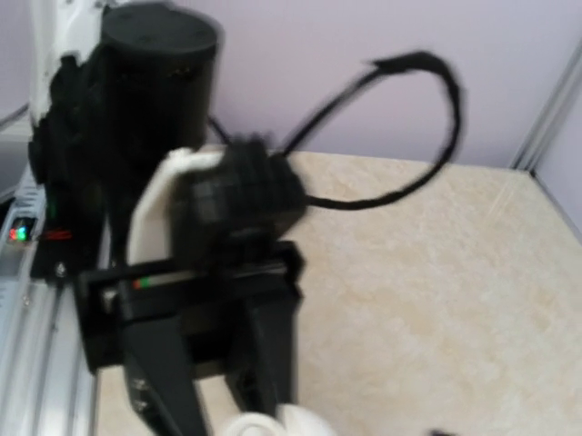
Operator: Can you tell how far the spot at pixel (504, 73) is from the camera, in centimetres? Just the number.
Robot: 73.2
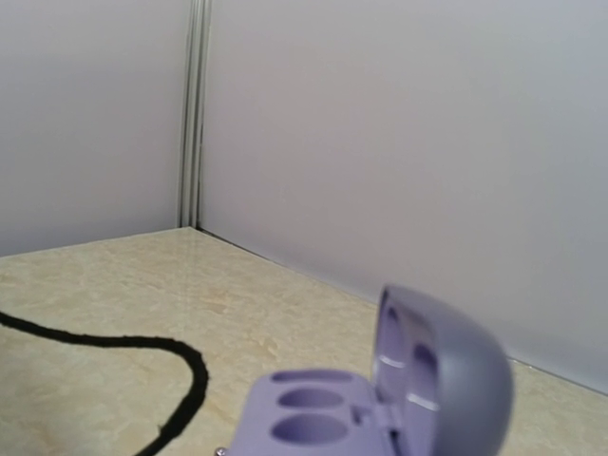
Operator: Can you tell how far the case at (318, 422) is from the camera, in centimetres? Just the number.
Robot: 8.3
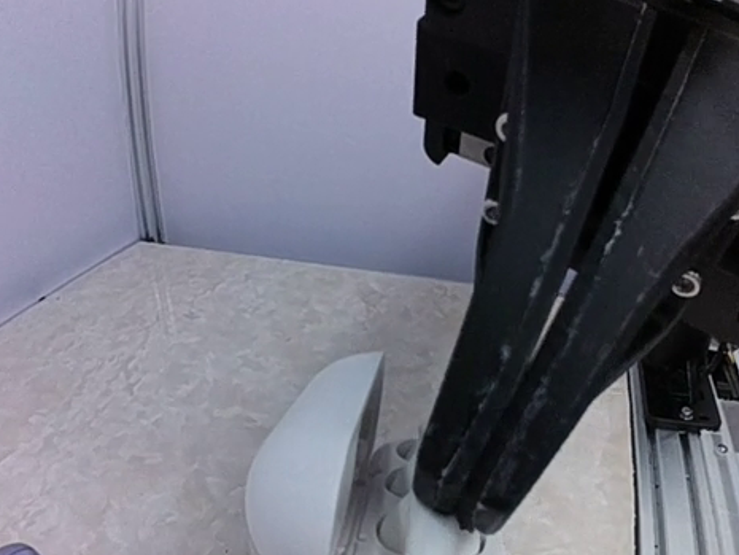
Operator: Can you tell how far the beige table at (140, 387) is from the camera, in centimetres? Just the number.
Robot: 49.0
